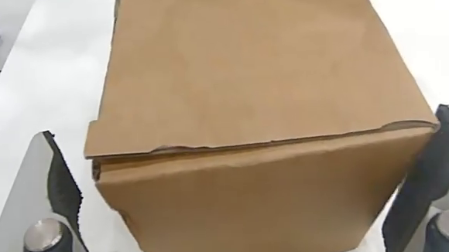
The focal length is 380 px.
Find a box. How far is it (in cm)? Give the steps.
Pixel: (245, 60)
Endpoints: (88, 131), (424, 100)
Size in the image = √((424 − 88)² + (131 − 100)²) = 337 px
Physical size ≈ 7.6 cm
Distance = focal length × physical size / size in the image = 380 × 7.6 / 337 = 8.6 cm
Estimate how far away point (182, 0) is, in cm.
11.2
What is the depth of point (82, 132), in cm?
19.0
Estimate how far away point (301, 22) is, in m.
0.104
